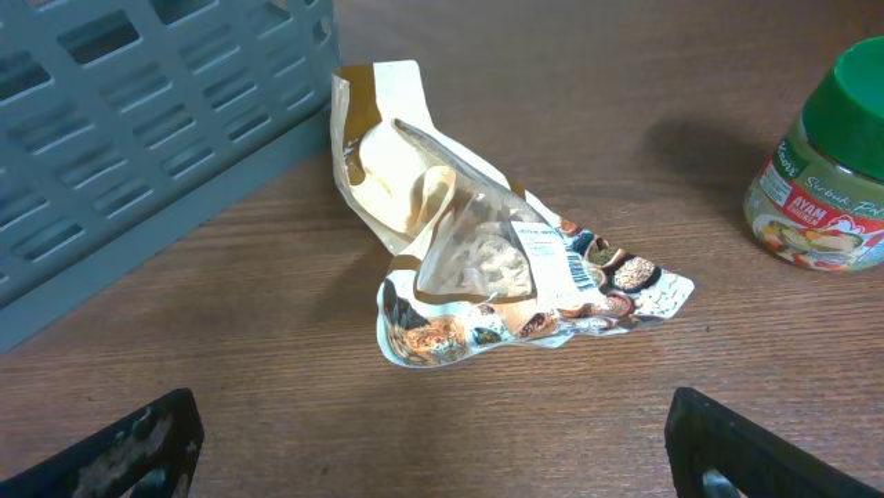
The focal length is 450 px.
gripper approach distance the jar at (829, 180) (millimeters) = 108
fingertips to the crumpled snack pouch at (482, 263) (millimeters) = 89
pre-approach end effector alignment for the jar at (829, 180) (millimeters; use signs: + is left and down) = [-161, -20]
